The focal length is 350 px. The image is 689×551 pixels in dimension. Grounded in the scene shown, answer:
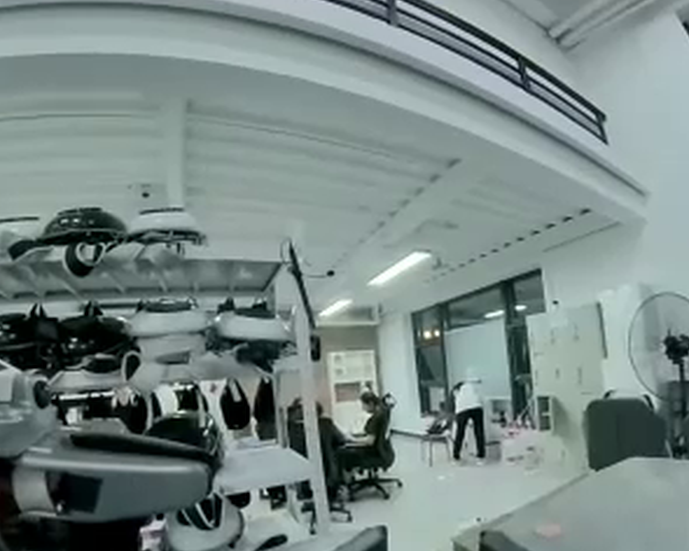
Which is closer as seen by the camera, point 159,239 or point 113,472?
point 113,472

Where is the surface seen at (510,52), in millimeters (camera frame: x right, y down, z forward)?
(1291, -1991, 2682)

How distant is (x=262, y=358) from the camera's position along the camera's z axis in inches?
48.23

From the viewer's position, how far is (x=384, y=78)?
175.1cm

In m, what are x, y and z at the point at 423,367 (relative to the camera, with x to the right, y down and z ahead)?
(1.167, 1.365, 5.049)

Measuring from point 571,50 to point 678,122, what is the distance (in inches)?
70.57

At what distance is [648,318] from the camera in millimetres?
2303

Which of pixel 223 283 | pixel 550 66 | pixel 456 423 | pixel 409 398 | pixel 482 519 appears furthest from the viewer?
pixel 409 398

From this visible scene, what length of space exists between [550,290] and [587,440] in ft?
8.93

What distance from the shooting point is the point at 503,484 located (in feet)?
9.45

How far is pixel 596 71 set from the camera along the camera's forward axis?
3.27 m

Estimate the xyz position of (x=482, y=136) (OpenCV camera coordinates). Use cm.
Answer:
(75.4, -83.3, 193.6)

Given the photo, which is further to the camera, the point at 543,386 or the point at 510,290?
the point at 510,290

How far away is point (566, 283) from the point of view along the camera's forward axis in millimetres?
3512

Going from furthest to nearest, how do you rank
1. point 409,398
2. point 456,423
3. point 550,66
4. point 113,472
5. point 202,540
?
point 409,398 > point 456,423 > point 550,66 > point 202,540 > point 113,472

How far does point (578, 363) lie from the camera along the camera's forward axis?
2850mm

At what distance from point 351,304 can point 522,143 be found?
3604mm

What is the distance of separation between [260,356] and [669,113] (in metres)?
4.08

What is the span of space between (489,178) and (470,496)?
9.694 feet

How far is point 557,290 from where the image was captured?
3.62 m

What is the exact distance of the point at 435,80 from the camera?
74.28 inches

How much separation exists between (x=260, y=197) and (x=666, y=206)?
365.3cm

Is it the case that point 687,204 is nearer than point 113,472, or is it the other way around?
point 113,472
